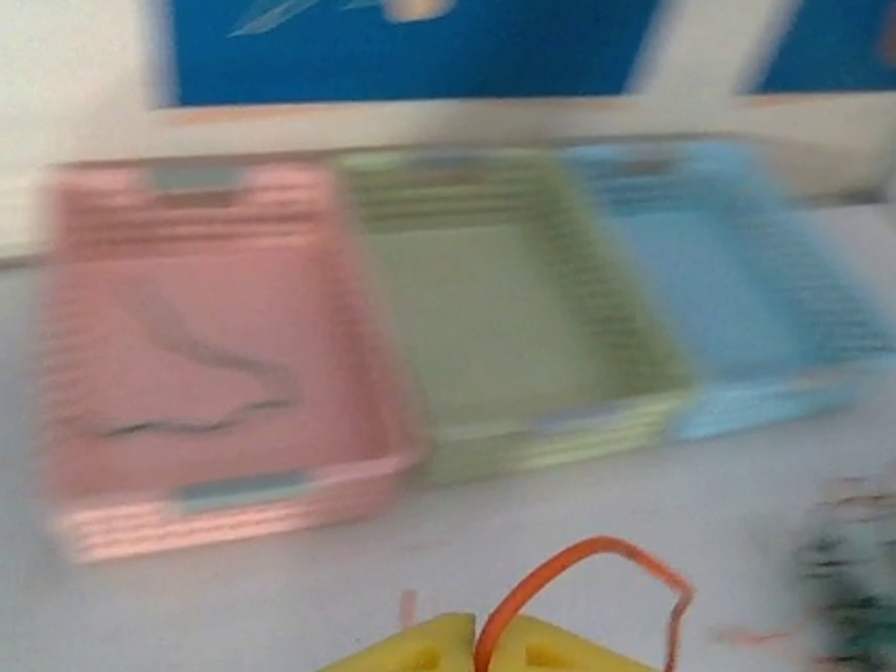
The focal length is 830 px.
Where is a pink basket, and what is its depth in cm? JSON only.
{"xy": [229, 384], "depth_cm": 60.4}
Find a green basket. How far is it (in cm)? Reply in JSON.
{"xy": [541, 352], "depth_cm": 69.2}
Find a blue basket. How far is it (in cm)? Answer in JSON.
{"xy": [777, 331], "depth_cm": 77.1}
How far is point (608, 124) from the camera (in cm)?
78.1
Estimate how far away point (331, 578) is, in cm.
52.8
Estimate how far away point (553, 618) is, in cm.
54.1
